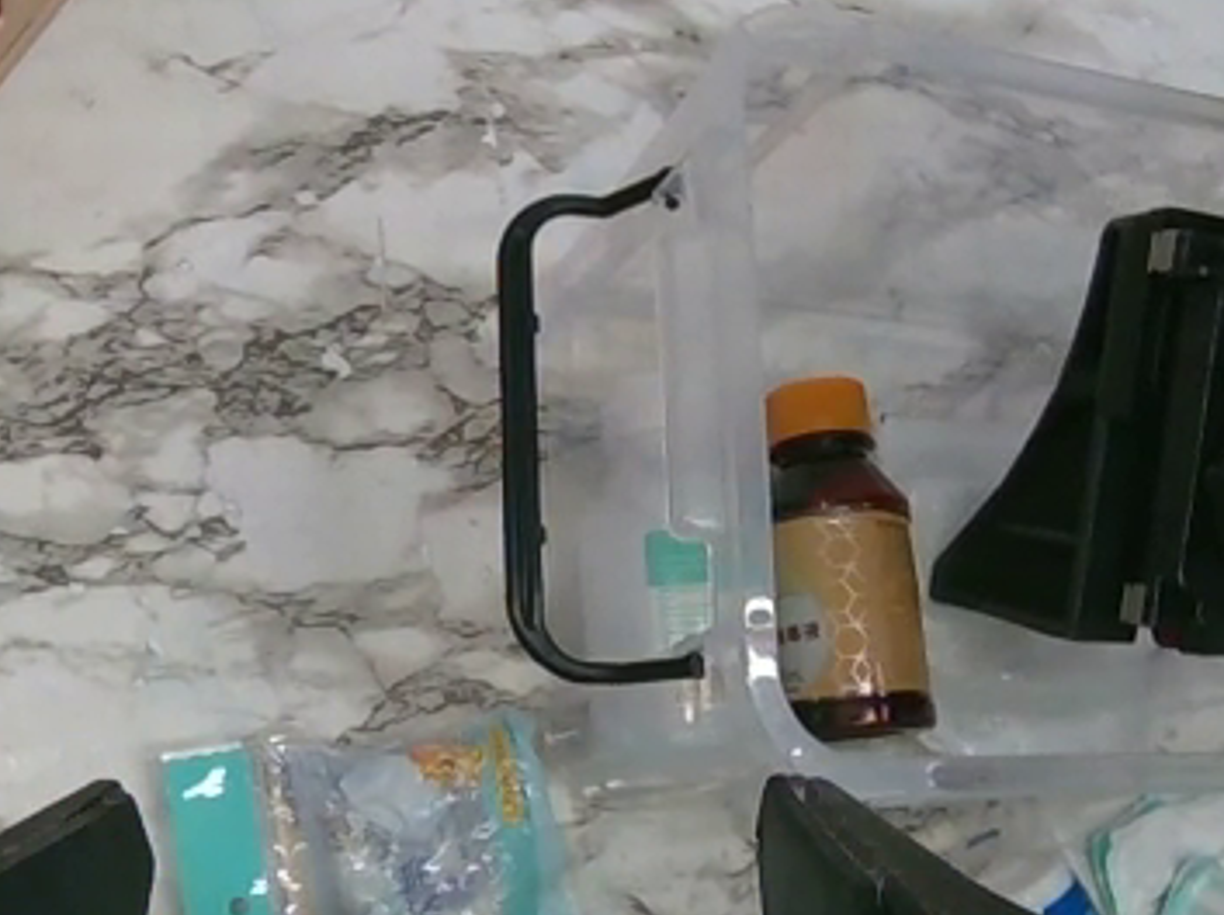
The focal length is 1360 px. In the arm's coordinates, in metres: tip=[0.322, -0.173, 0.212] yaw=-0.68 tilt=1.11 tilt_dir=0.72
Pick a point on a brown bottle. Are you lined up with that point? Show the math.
Brown bottle: pixel (844, 577)
Going straight down, the gripper lands at: (223, 876)
Error right in the image ≈ 0.152 m
Error up in the image ≈ 0.076 m
Image right, in the arm's axes = (cos(yaw), sin(yaw)) = (cos(-0.68), sin(-0.68)) = (0.778, -0.629)
Image up, in the arm's axes = (-sin(yaw), cos(yaw)) = (0.629, 0.778)
Move = error right * image right + error up * image up = 0.152 * (0.778, -0.629) + 0.076 * (0.629, 0.778) = (0.166, -0.036) m
Target = tip + move = (0.322, -0.173) + (0.166, -0.036) = (0.488, -0.209) m
Length of the move = sqrt(0.166^2 + (-0.036)^2) = 0.170 m
Lined up (within 0.02 m)? 0.170 >= 0.02, so no
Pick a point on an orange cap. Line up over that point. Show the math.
Orange cap: pixel (816, 403)
Going straight down, the gripper lands at: (223, 876)
Error right in the image ≈ 0.151 m
Error up in the image ≈ 0.127 m
Image right, in the arm's axes = (cos(yaw), sin(yaw)) = (cos(-0.68), sin(-0.68)) = (0.778, -0.629)
Image up, in the arm's axes = (-sin(yaw), cos(yaw)) = (0.629, 0.778)
Move = error right * image right + error up * image up = 0.151 * (0.778, -0.629) + 0.127 * (0.629, 0.778) = (0.197, 0.004) m
Target = tip + move = (0.322, -0.173) + (0.197, 0.004) = (0.519, -0.169) m
Length of the move = sqrt(0.197^2 + 0.004^2) = 0.197 m
Already lined up (within 0.02 m)? 0.197 >= 0.02, so no
